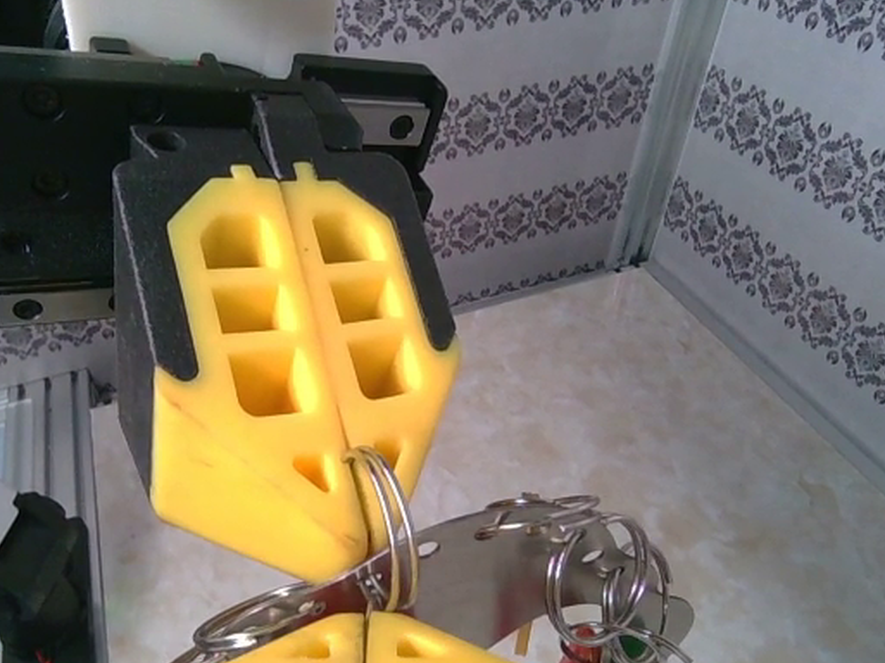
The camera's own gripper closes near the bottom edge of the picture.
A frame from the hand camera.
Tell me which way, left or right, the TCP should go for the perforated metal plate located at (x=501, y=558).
right
